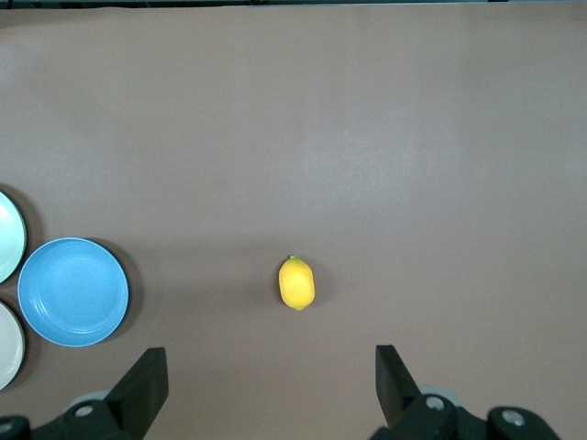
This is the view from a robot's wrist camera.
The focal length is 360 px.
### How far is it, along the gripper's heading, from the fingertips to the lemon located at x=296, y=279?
0.41 m

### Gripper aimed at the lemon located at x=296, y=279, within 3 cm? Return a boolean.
false

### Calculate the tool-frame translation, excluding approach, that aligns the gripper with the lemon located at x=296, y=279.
0.02 m right, 0.08 m down

